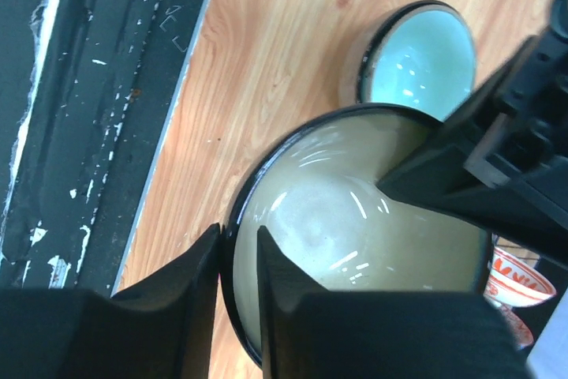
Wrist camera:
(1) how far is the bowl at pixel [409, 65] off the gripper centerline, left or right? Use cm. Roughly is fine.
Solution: right 15
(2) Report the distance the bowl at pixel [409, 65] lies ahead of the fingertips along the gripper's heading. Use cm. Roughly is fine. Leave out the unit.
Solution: 21
